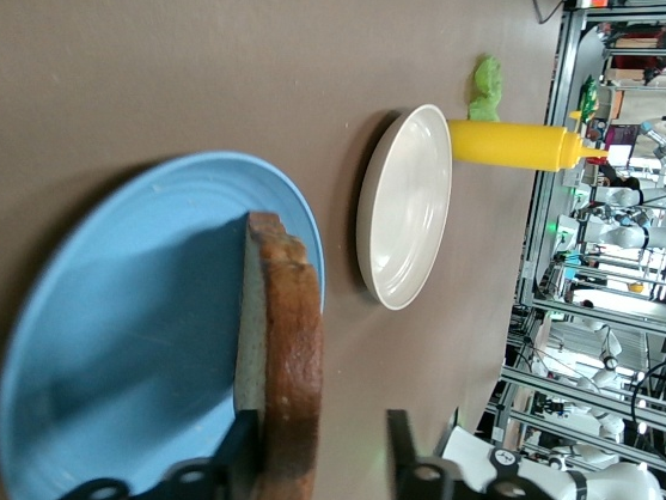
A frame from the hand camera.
Q: How far is the spot at pixel [13, 378] away from the spot at pixel [126, 262]?
A: 96 mm B: 58 mm C: 264 mm D: 160 mm
A: B
Q: How far is the spot at pixel [427, 378] away from the spot at pixel [73, 305]?
A: 608 mm B: 1059 mm
A: A
Q: How far is the spot at pixel [487, 333] away from the spot at pixel [310, 418]?
A: 1056 mm B: 667 mm
A: A
Q: Work out how far the spot at pixel [73, 305] is from the camera's viewpoint.
A: 287 mm B: 180 mm C: 731 mm D: 458 mm
A: B
Q: The spot at pixel [310, 418] is how far from the camera?
A: 305 mm B: 212 mm C: 438 mm D: 148 mm
A: D
Q: Say which is nearer to the lens: the spot at pixel [487, 333] or the spot at pixel [545, 18].
A: the spot at pixel [487, 333] B: the spot at pixel [545, 18]
A: B
Q: What's the camera depth reading for the spot at pixel [13, 378]?
A: 160 mm B: 39 mm C: 79 mm
A: A
